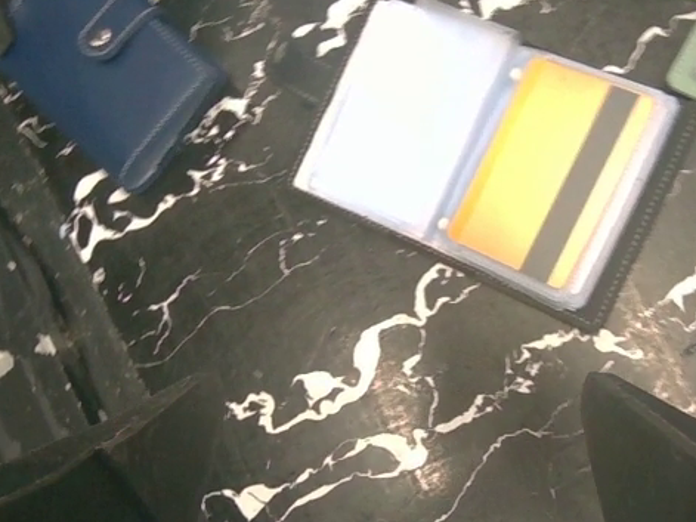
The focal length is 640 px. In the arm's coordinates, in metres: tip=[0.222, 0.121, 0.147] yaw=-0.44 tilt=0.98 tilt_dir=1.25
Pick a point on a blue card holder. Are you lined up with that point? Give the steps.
Blue card holder: at (101, 64)
Where the gripper would land if lowered vertically: (456, 376)
Gap right in the image ≈ -0.161 m
Gap up in the image ≈ 0.145 m
Image right, in the arm's axes = (cos(yaw), sin(yaw)) = (cos(-0.44), sin(-0.44)) = (0.905, -0.426)
Image up, in the arm's axes = (-sin(yaw), cos(yaw)) = (0.426, 0.905)
Move = gap right × image right + gap up × image up = -0.161 × (0.905, -0.426) + 0.145 × (0.426, 0.905) = (-0.084, 0.200) m
Goal = tip + move = (0.222, 0.121) + (-0.084, 0.200) = (0.138, 0.321) m
Distance to move = √((-0.084)² + 0.200²) = 0.217 m
Lined up (within 0.02 m)? 0.217 ≥ 0.02, so no
